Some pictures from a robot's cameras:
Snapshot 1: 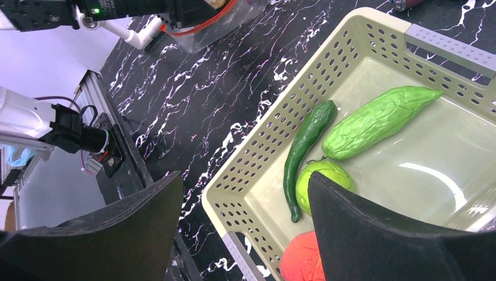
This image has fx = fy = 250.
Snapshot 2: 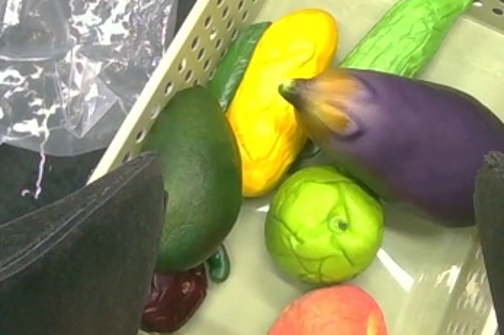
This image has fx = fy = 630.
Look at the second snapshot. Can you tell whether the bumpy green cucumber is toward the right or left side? right
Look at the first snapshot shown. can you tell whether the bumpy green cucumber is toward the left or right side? right
